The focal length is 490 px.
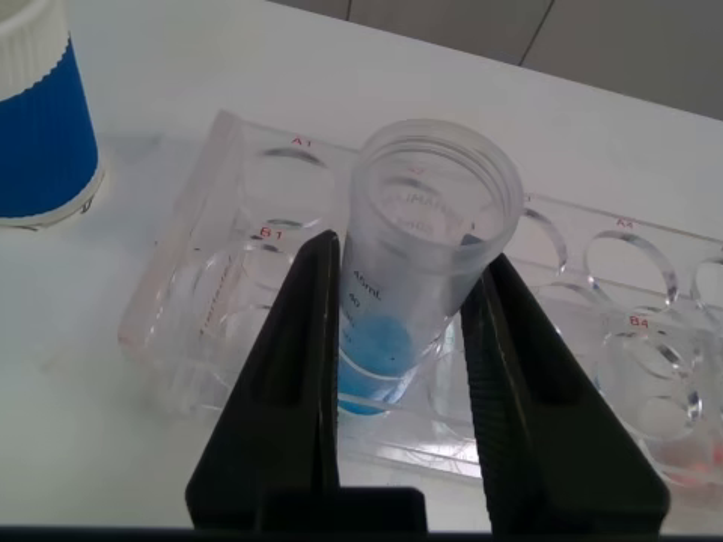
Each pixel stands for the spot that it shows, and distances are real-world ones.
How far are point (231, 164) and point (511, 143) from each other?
0.598 feet

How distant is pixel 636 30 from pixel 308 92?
32.41 inches

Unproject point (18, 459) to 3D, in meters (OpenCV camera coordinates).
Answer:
(-0.115, 0.063, 0.158)

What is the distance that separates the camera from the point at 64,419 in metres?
0.167

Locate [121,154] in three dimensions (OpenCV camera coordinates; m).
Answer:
(-0.114, -0.055, 0.226)

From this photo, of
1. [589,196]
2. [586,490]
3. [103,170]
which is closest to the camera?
[586,490]

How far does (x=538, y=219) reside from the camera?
0.164m

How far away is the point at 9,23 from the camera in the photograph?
132 millimetres

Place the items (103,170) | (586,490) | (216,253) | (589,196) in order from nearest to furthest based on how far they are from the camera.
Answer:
(586,490) < (216,253) < (103,170) < (589,196)

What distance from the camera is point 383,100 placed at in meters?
0.276

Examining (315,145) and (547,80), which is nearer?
(315,145)

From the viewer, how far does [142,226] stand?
0.686ft

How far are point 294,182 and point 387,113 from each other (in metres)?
0.138

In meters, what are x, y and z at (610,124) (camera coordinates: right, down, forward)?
(0.153, -0.090, 0.300)

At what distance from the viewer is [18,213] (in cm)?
18.8

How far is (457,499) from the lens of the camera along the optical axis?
0.578ft

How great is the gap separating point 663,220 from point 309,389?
258mm

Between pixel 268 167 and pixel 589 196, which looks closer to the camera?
pixel 268 167

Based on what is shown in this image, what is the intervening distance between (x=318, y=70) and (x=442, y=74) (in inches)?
2.98

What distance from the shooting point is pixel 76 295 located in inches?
7.43

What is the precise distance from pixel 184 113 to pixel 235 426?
0.213m

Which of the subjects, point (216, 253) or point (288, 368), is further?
point (216, 253)

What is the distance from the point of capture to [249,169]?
0.152 metres
